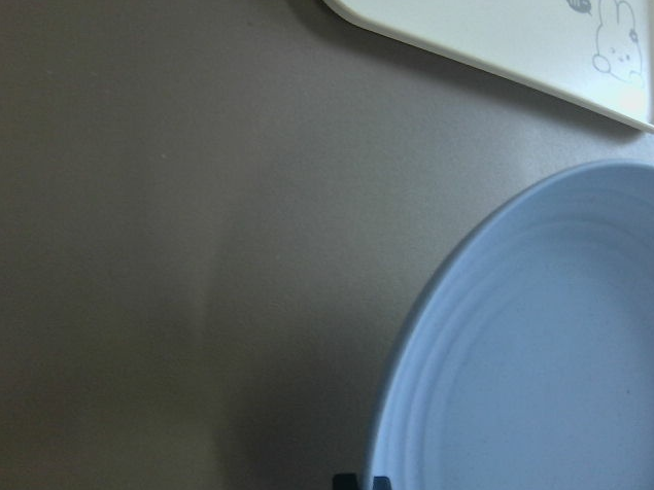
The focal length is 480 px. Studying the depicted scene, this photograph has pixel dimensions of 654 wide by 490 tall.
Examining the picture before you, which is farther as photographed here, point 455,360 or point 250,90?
point 250,90

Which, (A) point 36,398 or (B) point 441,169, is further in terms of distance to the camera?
(B) point 441,169

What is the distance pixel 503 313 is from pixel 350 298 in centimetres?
6.3

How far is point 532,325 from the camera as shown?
0.183 m

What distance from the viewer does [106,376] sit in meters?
0.158

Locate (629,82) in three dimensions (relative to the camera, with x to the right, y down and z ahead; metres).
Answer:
(0.207, -0.111, 0.326)

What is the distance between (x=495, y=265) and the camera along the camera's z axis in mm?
166

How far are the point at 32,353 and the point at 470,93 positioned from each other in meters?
0.230

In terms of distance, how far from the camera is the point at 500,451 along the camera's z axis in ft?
0.585

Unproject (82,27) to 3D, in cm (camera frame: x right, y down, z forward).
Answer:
(-8.3, -7.4, 16.2)

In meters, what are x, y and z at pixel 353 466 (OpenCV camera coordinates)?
(0.011, 0.094, 0.201)

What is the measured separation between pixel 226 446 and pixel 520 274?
12.6cm

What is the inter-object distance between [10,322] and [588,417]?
216 millimetres

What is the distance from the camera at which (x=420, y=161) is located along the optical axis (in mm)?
236

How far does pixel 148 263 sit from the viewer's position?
16.8 cm

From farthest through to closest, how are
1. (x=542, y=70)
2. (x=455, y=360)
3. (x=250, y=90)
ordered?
(x=542, y=70) > (x=250, y=90) > (x=455, y=360)

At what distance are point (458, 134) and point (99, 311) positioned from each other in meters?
0.189

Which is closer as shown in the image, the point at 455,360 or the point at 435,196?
the point at 455,360

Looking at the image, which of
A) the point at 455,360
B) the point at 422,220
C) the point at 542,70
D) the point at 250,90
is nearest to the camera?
the point at 455,360

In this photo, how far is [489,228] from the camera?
15.4 cm

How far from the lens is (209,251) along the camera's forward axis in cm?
17.9

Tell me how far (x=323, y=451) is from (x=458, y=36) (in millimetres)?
211

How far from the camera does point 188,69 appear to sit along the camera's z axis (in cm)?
18.0
